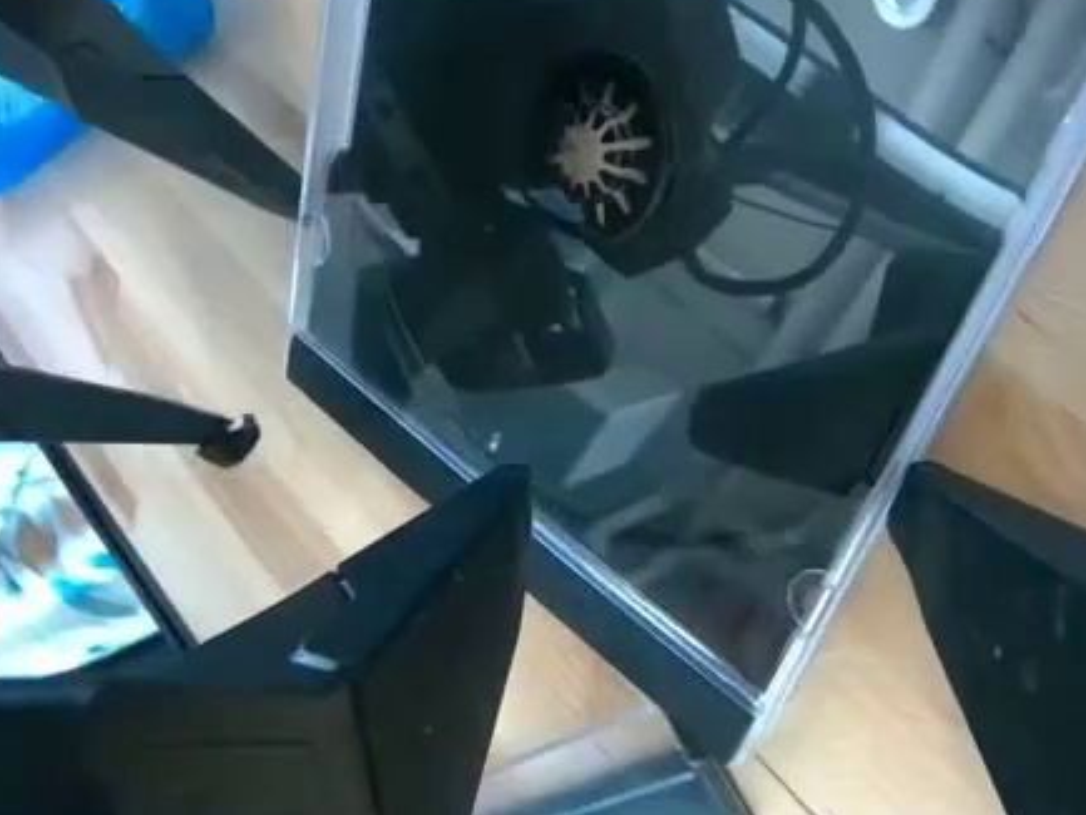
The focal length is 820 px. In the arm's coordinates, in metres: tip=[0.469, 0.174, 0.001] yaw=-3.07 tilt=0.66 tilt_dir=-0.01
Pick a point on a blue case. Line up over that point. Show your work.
Blue case: at (8, 126)
Where the gripper would land: (755, 502)
Gap right in the image ≈ -0.236 m
Gap up in the image ≈ 0.048 m
Image right, in the arm's axes = (cos(yaw), sin(yaw)) = (cos(-3.07), sin(-3.07)) = (-0.997, -0.072)
Image up, in the arm's axes = (-sin(yaw), cos(yaw)) = (0.072, -0.997)
Move = gap right × image right + gap up × image up = -0.236 × (-0.997, -0.072) + 0.048 × (0.072, -0.997) = (0.239, -0.031) m
New position = tip + move = (0.469, 0.174) + (0.239, -0.031) = (0.708, 0.143) m
Distance to move = √(0.239² + (-0.031)²) = 0.241 m
Lined up before moving (within 0.02 m)? 0.241 ≥ 0.02, so no
